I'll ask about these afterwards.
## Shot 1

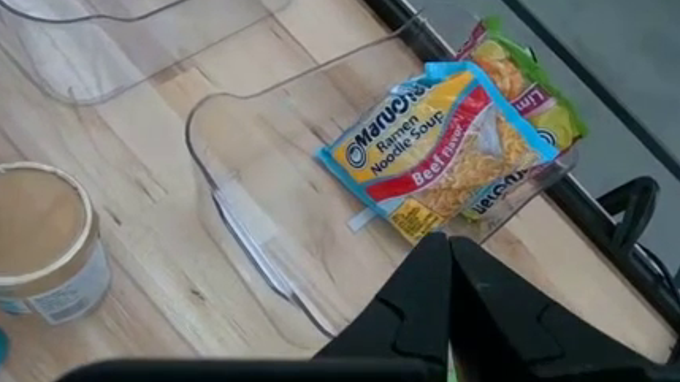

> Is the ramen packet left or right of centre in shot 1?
right
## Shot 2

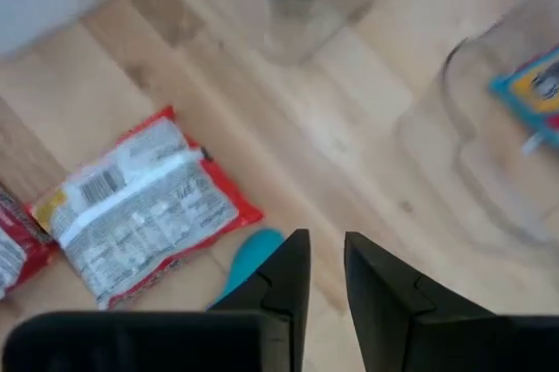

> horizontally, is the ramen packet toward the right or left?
left
